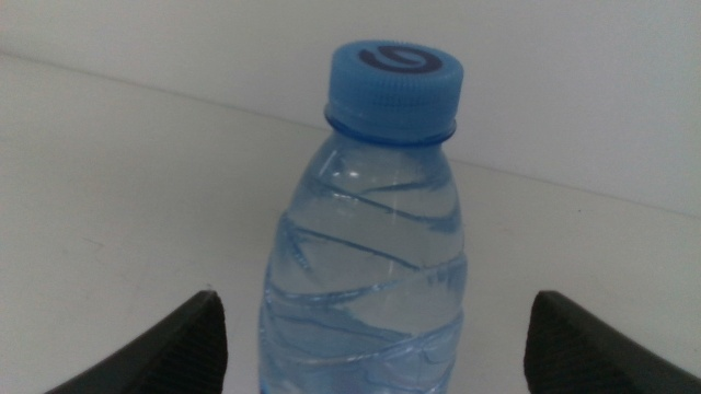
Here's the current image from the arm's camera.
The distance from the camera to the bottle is 33.1cm.
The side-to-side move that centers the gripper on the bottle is 1.2cm right.
